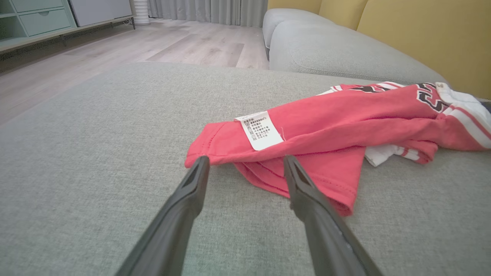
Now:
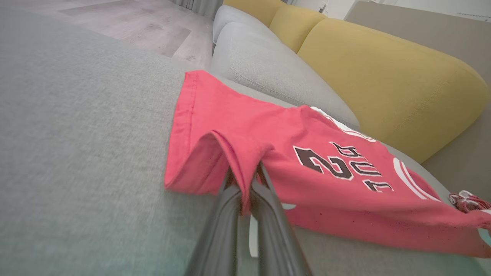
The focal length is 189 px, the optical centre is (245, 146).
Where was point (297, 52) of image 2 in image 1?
[356, 28]
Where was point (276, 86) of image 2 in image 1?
[341, 68]
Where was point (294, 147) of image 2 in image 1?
hidden
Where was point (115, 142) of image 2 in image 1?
hidden
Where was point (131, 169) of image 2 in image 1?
hidden
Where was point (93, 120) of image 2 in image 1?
[222, 114]
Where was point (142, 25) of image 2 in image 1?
[205, 52]
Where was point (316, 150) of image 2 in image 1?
hidden
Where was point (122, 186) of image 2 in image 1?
hidden
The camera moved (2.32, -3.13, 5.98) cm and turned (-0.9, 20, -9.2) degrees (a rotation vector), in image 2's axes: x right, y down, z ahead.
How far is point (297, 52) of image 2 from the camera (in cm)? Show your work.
In image 1: (356, 28)
Lens distortion: small
Without the rotation = (356, 28) rotated by (0.9, -20, 9.2) degrees = (295, 52)
Disparity in x = 295 - 297 = -2 px, too small to triangulate
Depth ~ 153.9 cm
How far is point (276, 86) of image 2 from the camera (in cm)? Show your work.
In image 1: (341, 68)
Lens distortion: small
Without the rotation = (341, 68) rotated by (0.9, -20, 9.2) degrees = (278, 83)
Disparity in y = 83 - 86 = -3 px, too small to triangulate
Depth ~ 56.8 cm
